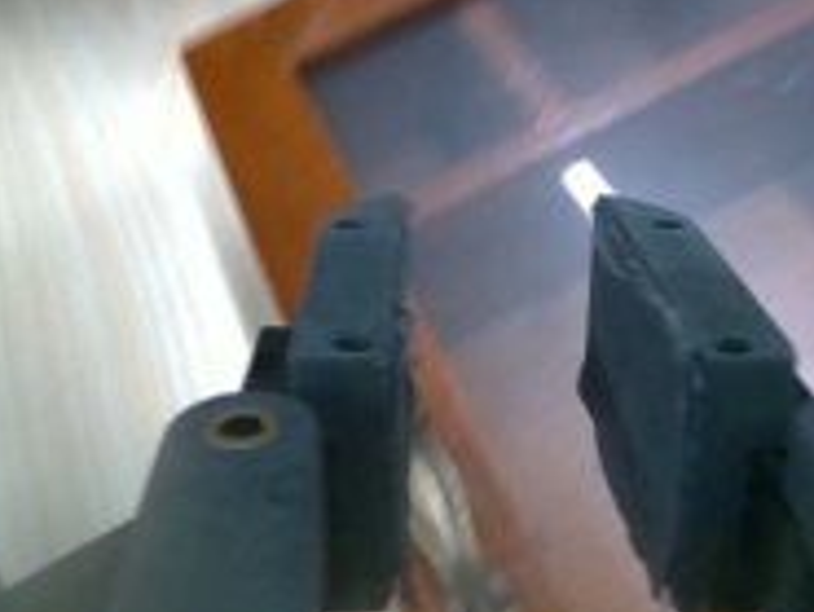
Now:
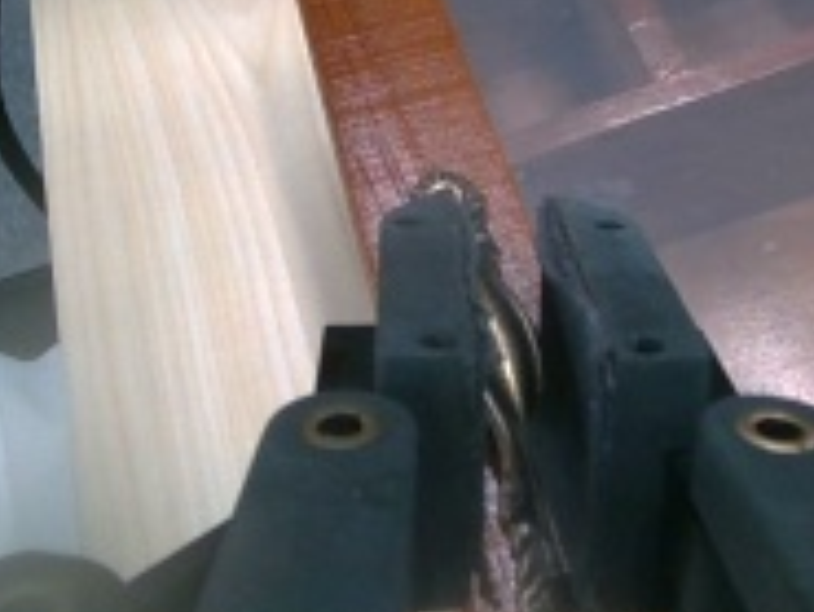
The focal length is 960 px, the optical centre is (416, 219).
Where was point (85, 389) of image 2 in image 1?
[1, 459]
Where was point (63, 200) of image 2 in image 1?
out of view
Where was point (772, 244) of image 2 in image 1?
hidden
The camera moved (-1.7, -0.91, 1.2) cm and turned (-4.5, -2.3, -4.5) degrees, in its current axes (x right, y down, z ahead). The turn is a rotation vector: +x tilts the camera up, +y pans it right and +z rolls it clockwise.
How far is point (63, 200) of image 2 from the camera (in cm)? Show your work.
Match in image 1: out of view, so can't triangulate
Depth by eye ≈ 27.6 cm
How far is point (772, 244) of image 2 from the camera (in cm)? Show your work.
Match in image 1: hidden, so can't triangulate
Depth by eye ≈ 17.0 cm
